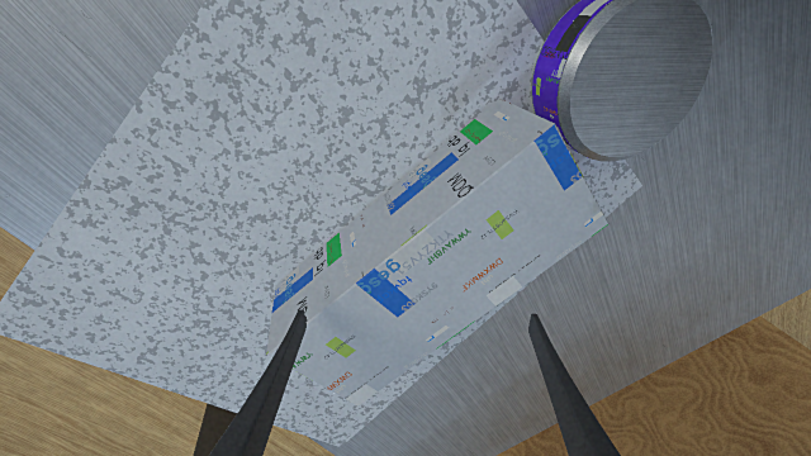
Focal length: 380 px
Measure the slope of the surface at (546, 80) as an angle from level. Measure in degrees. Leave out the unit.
90
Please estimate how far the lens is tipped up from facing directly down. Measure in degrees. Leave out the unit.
32
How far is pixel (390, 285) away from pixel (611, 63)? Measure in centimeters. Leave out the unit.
15.0
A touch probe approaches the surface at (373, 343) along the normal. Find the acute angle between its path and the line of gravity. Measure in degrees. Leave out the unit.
0
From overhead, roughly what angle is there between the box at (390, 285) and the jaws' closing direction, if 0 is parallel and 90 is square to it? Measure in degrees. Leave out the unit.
38
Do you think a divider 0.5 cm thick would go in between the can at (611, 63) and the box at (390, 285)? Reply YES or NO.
YES
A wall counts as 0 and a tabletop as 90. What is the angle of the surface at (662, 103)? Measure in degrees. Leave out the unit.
90
